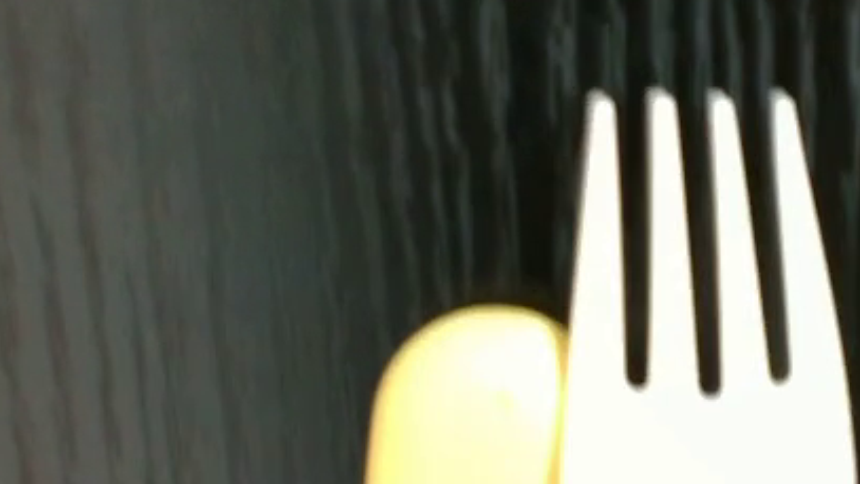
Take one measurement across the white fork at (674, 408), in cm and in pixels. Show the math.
Real size: about 2.5 cm
Edges: (567, 408), (850, 408)
Size in pixels = 850 - 567 = 283 px
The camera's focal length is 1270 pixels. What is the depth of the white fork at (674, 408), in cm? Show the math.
Depth = focal length * real size / size in pixels = 1270 * 2.5 / 283 = 11.2 cm
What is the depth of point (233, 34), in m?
0.113
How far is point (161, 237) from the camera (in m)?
0.117
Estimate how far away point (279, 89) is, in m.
0.114
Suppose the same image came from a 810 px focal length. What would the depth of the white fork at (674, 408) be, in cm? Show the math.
Depth = focal length * real size / size in pixels = 810 * 2.5 / 283 = 7.2 cm
